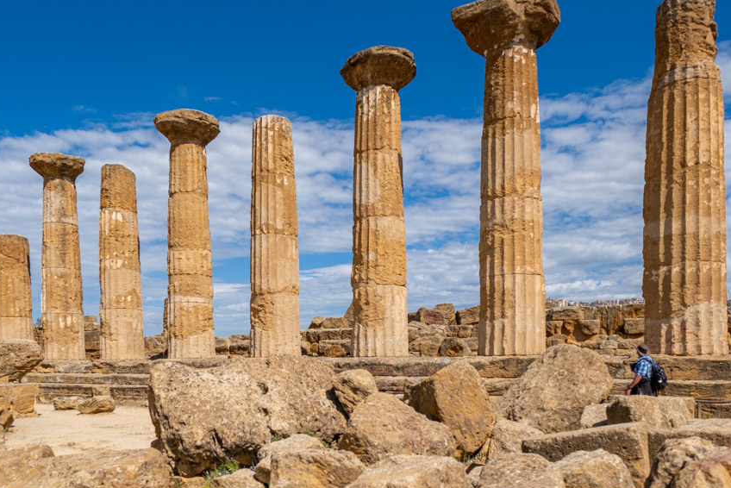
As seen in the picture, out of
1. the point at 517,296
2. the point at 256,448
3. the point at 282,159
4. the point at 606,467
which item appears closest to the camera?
the point at 606,467

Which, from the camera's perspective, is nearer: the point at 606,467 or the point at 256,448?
the point at 606,467

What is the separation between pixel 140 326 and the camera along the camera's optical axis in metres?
19.4

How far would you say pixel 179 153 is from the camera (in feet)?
56.1

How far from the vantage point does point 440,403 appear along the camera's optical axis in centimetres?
685

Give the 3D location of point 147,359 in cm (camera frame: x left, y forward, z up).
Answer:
(540, 1645, -287)

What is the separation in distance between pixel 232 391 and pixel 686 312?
23.2 ft

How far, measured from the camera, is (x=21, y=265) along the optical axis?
21089 millimetres

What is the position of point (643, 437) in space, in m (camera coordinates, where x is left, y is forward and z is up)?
(-2.03, 4.92, -1.41)

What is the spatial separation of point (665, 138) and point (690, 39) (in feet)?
5.08

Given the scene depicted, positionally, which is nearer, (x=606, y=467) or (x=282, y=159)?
(x=606, y=467)

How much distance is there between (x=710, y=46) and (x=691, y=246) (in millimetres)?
3155

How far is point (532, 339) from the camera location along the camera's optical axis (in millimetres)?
11043

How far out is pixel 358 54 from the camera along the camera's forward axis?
13.1 meters

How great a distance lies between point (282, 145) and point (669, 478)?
12.8 metres

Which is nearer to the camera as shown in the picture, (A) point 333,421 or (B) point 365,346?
(A) point 333,421

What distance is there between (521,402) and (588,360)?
0.98m

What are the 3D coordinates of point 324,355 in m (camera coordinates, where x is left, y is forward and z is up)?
(1.18, 19.12, -3.20)

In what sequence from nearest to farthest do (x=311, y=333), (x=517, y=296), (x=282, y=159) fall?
(x=517, y=296)
(x=282, y=159)
(x=311, y=333)

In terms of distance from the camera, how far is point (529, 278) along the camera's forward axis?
11.2 m

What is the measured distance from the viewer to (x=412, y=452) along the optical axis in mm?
6032

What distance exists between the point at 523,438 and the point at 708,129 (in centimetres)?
650

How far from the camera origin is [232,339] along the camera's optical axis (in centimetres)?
2240
